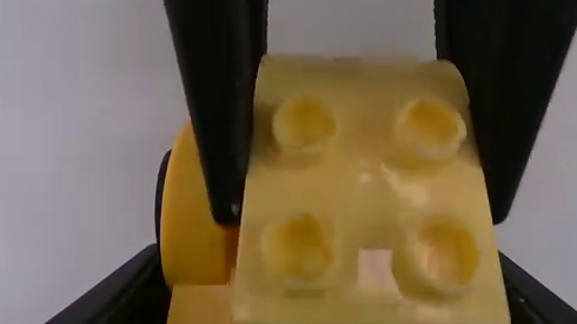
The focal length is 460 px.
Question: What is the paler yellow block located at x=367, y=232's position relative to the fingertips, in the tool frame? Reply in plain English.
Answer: About 0.007m to the right, 0.030m up and 0.022m back.

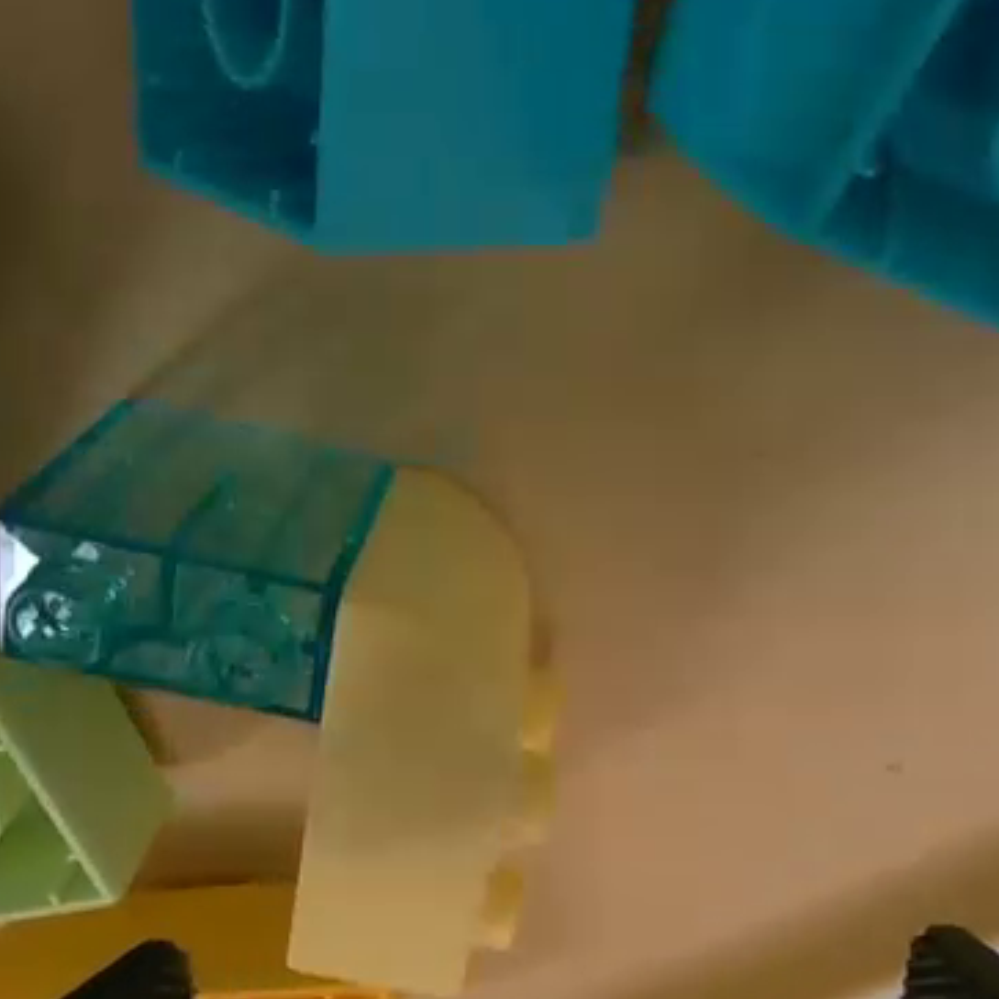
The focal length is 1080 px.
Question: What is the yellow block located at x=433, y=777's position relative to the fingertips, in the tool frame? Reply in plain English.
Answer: About 0.011m to the left, 0.012m up and 0.016m forward.

